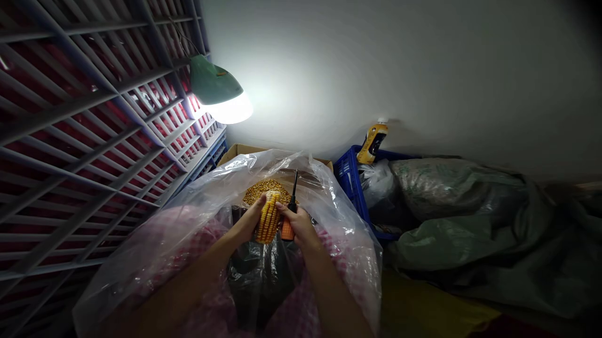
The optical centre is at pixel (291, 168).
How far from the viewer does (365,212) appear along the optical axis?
16.71 inches

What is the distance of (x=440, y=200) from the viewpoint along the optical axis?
0.432m

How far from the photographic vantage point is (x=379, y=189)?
1.703 ft

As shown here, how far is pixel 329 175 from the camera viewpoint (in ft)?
1.385

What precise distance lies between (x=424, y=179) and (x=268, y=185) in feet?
1.992

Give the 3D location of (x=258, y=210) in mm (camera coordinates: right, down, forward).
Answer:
(-62, 104, 277)

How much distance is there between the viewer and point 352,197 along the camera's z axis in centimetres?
50.2

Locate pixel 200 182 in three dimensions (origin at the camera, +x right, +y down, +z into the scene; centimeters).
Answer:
(-16.3, 3.3, 26.7)

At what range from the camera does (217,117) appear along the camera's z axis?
357 millimetres

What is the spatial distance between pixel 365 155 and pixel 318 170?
0.234 metres

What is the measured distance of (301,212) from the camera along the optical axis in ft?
1.047

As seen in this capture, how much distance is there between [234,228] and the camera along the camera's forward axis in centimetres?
26.9

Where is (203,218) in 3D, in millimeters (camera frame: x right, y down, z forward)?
(-152, 116, 257)

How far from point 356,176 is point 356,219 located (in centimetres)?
24.7

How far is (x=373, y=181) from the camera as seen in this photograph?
0.534 metres
